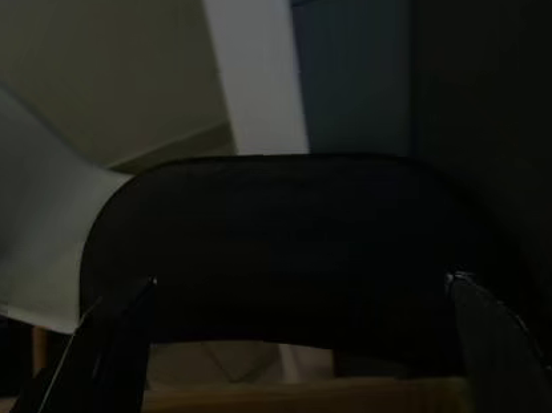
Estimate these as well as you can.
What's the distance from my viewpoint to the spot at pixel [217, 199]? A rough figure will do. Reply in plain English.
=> Roughly 497 millimeters.
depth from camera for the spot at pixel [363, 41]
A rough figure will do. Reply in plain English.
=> I'd estimate 476 millimeters.
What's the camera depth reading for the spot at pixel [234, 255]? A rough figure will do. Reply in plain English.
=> Roughly 495 millimeters.
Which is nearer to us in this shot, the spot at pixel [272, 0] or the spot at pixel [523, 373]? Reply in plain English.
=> Should be the spot at pixel [523, 373].
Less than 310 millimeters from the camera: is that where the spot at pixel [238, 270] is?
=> No
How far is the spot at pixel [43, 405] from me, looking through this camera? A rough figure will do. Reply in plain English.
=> Its depth is about 72 millimeters.
